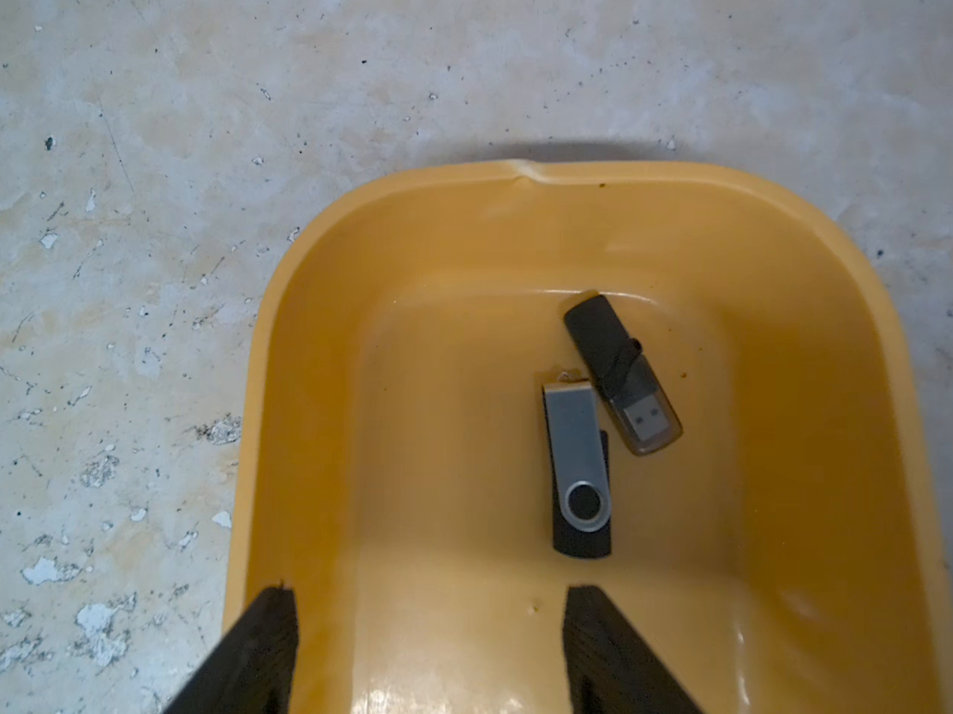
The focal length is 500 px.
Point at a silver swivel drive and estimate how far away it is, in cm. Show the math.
Pixel: (574, 464)
Opposite edges: (551, 472), (608, 468)
Apparent size = sqrt((608 - 551)^2 + (472 - 468)^2) = 57 px
Actual size ≈ 1.8 cm
Depth = focal length * actual size / apparent size = 500 * 1.8 / 57 = 15.8 cm
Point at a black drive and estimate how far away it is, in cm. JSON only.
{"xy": [617, 375], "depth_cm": 17.7}
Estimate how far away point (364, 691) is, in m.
0.174
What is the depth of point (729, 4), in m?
0.213
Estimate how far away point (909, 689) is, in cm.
11.3
